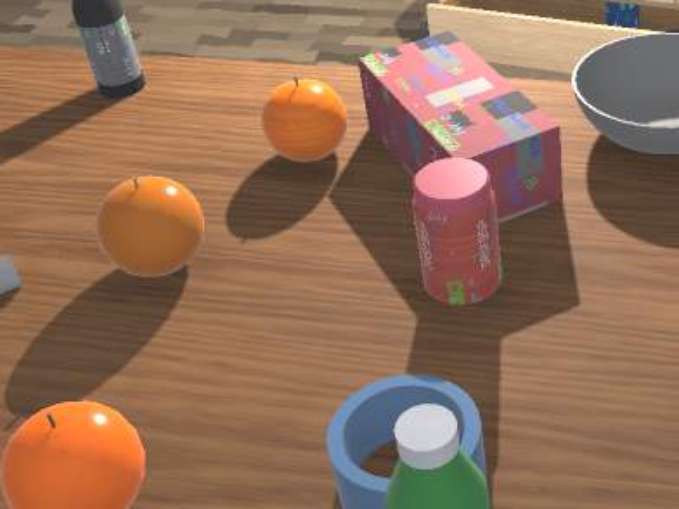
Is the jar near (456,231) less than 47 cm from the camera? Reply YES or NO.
NO.
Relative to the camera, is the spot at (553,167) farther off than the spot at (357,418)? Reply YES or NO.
YES.
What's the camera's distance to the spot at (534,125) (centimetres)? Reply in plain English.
Maybe 86.6 cm.
